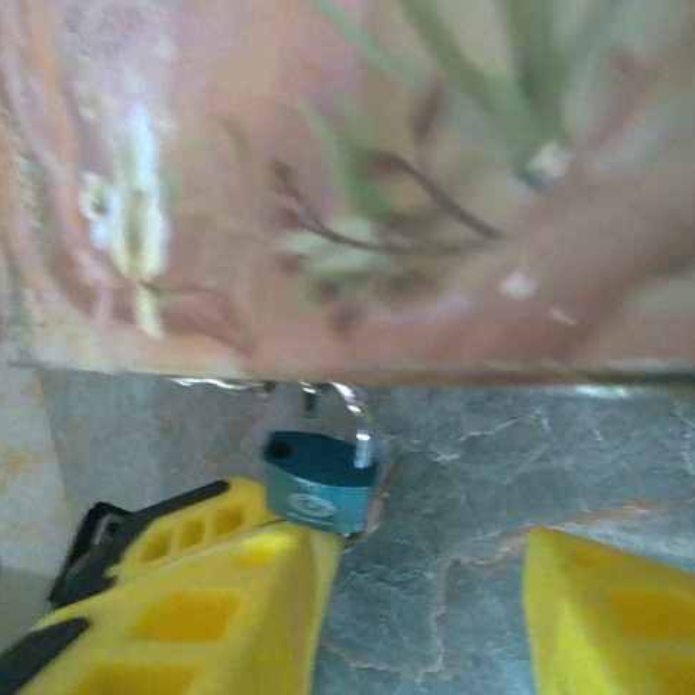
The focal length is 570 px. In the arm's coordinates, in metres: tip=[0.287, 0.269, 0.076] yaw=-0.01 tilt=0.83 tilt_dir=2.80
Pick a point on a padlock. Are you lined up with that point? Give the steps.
Padlock: pixel (320, 485)
Going straight down, the gripper lands at: (598, 456)
Gap right in the image ≈ -0.040 m
Gap up in the image ≈ -0.003 m
Image right, in the arm's axes = (cos(yaw), sin(yaw)) = (cos(-0.01), sin(-0.01)) = (1.000, -0.010)
Image up, in the arm's axes = (-sin(yaw), cos(yaw)) = (0.010, 1.000)
Move = gap right × image right + gap up × image up = -0.040 × (1.000, -0.010) + (-0.003) × (0.010, 1.000) = (-0.040, -0.003) m
Goal = tip + move = (0.287, 0.269) + (-0.040, -0.003) = (0.247, 0.266) m
Distance to move = √((-0.040)² + (-0.003)²) = 0.040 m
Lined up (within 0.02 m)? 0.040 ≥ 0.02, so no
